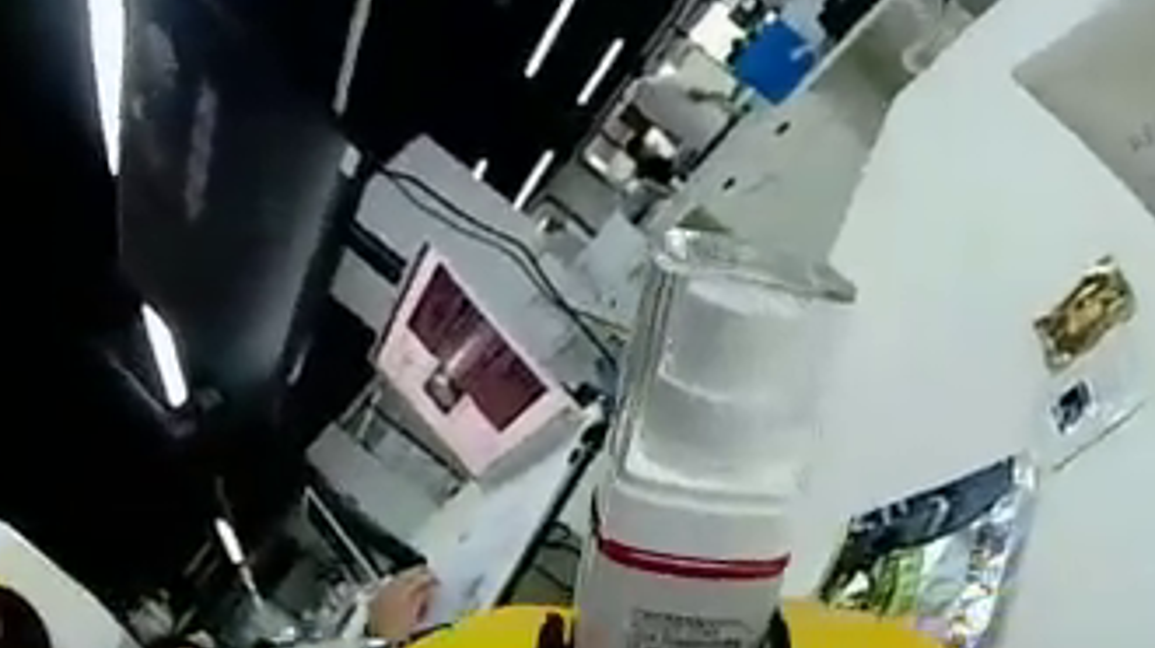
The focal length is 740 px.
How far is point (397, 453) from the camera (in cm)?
519.8
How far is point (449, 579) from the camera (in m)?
0.772
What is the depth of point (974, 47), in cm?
95.4
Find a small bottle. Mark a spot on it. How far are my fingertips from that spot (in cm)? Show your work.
Where the fingertips would meet: pixel (722, 594), depth ≈ 12.8 cm
Small bottle: pixel (736, 324), depth ≈ 9.2 cm
Forward = object depth − fingertip depth = 9.2 − 12.8 = -3.6 cm
Right of the fingertips ≈ -0.2 cm
Down from the fingertips ≈ -5.1 cm
Straight-line distance = √(forward² + right² + down²) = √((-3.6)² + (-0.2)² + (-5.1)²) = 6.2 cm
